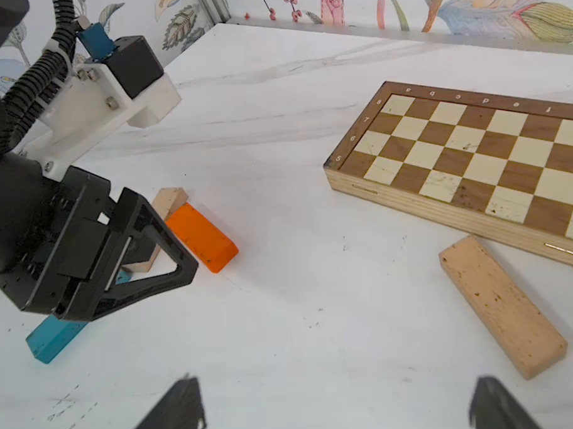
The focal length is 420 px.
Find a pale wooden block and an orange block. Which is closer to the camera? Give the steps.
Pale wooden block: at (533, 344), depth ≈ 24.6 cm
Orange block: at (206, 242), depth ≈ 38.6 cm
Compare the depths: 24.6 < 38.6
Closer: pale wooden block
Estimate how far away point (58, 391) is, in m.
0.34
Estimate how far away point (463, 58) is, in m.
0.48
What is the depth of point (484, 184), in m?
0.32
